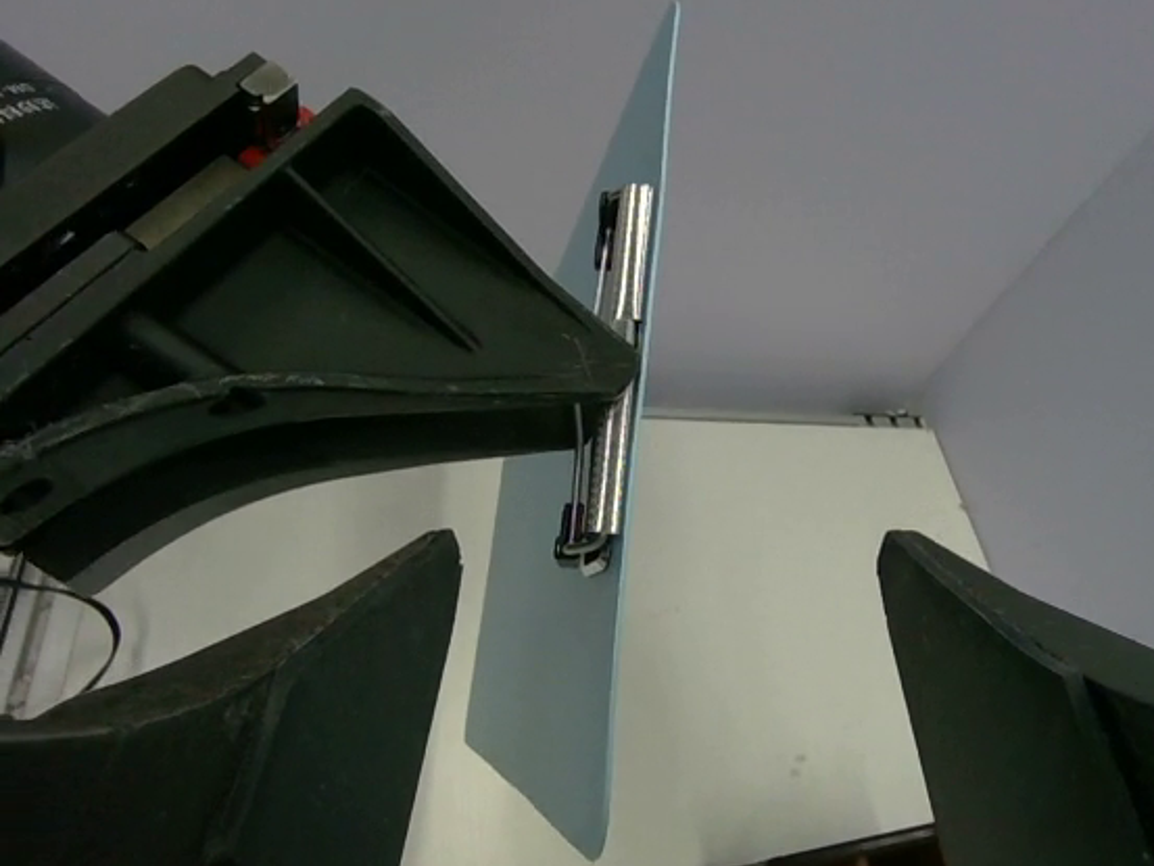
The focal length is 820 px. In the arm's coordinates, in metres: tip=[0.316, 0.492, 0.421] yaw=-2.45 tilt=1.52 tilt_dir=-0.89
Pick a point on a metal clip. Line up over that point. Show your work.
Metal clip: pixel (595, 512)
Spot straight below the gripper: (630, 607)
Error right in the image: about -0.009 m
Error up in the image: about 0.017 m
Image right, in the arm's axes = (cos(yaw), sin(yaw)) = (cos(-2.45), sin(-2.45)) = (-0.770, -0.638)
Image up, in the arm's axes = (-sin(yaw), cos(yaw)) = (0.638, -0.770)
Move = error right * image right + error up * image up = -0.009 * (-0.770, -0.638) + 0.017 * (0.638, -0.770) = (0.018, -0.007) m
New position = tip + move = (0.316, 0.492) + (0.018, -0.007) = (0.334, 0.485) m
Length of the move = sqrt(0.018^2 + (-0.007)^2) = 0.019 m
Already lined up (within 0.02 m)? 0.019 < 0.02, so yes
